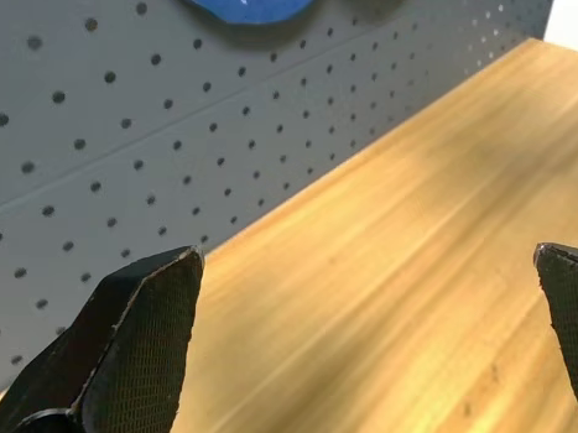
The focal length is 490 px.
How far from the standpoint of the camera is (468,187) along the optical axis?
1.230ft

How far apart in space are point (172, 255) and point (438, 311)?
0.239 m

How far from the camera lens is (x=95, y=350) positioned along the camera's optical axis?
0.065m

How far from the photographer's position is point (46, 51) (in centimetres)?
21.7

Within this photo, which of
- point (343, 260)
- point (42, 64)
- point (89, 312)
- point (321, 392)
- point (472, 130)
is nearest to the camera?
point (89, 312)

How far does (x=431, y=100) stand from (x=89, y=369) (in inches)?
17.81

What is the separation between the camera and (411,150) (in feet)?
1.356

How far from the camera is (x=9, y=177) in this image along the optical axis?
0.236m

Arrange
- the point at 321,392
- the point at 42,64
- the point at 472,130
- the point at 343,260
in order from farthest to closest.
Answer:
the point at 472,130 → the point at 343,260 → the point at 321,392 → the point at 42,64

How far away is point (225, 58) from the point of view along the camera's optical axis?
28.0 cm

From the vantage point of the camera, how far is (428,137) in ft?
1.396

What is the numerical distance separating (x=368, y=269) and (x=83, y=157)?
18.4cm

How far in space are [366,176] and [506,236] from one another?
118 millimetres

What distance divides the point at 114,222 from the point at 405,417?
19.6 centimetres

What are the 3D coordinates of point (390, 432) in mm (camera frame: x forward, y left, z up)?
(247, -52, -112)

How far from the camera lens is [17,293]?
0.271 metres

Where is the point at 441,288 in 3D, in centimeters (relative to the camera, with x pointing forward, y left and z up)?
(30.9, -9.8, -4.7)

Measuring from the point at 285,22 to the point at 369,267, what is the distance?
0.164m

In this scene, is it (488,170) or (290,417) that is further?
(488,170)

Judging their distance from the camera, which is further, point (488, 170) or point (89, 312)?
point (488, 170)

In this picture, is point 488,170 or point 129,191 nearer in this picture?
point 129,191

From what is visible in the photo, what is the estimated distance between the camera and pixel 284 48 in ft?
1.007

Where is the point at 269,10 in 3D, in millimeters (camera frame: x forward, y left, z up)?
(256, 10, 108)
